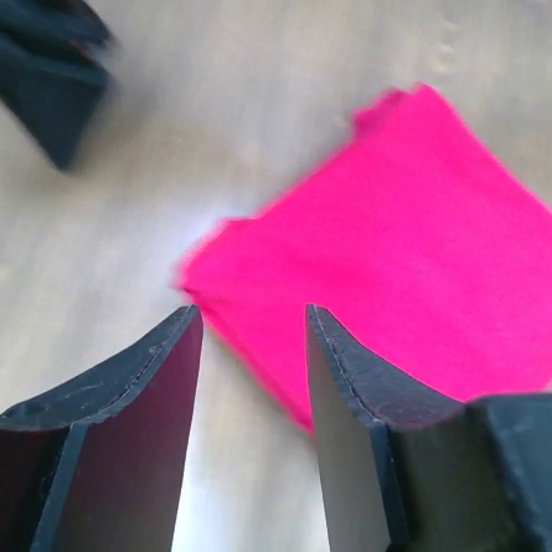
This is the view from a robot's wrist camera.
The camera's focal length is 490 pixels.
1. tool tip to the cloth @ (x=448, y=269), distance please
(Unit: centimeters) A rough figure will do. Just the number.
21
